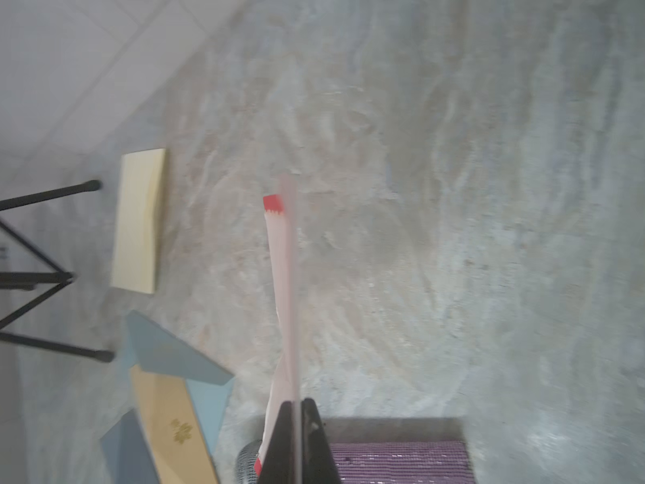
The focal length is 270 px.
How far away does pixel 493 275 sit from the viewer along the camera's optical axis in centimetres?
26.0

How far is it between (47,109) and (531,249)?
26.20 inches

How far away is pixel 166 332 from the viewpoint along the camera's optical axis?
15.43 inches

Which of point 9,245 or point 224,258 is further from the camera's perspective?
point 9,245

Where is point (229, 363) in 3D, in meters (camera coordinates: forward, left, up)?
(0.347, 0.126, -0.153)

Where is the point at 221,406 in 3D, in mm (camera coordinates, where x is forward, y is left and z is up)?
(345, 137, -208)

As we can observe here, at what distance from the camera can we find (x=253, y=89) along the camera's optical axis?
38.0 cm

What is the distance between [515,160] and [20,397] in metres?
1.022

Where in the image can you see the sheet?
[285, 293]

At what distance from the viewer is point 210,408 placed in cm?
35.0

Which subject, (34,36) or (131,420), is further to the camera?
(131,420)

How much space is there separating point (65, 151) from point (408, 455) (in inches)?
27.31

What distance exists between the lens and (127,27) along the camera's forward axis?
356 millimetres

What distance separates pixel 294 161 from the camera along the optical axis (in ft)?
1.134

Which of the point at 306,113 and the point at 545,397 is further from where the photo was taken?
the point at 306,113

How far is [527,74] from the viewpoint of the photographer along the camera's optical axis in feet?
0.889

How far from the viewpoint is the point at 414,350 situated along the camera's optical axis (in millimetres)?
275

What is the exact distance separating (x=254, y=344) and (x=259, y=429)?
3.80 inches
